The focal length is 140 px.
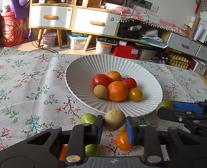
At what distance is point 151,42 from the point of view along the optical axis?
1174 mm

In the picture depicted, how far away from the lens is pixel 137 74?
340 mm

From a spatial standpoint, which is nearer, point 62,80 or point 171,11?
point 62,80

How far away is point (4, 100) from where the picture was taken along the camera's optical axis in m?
0.219

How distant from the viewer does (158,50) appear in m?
1.296

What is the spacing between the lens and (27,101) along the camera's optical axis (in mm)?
235

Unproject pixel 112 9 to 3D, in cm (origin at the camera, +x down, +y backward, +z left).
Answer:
(-62.0, -102.4, -6.4)

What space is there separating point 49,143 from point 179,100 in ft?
1.170

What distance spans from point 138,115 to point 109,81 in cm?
10.1

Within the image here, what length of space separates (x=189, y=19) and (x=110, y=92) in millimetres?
1693

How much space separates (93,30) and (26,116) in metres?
1.013

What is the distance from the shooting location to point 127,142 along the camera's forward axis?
0.190 metres

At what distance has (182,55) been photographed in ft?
4.592

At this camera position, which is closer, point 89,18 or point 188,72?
point 188,72

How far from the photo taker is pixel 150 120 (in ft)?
0.838

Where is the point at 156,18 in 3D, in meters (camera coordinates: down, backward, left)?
(-0.630, -1.130, -0.494)

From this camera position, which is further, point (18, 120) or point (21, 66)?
point (21, 66)
